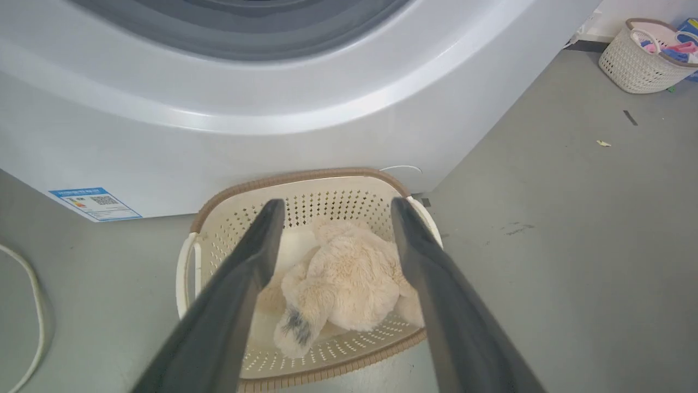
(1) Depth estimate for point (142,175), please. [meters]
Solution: Estimated at 0.33 meters.
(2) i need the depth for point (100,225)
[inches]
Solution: Looks like 18 inches.
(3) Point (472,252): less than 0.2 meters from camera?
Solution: No
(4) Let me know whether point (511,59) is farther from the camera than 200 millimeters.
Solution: Yes
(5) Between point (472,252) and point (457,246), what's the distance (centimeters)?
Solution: Looks like 3 centimeters.
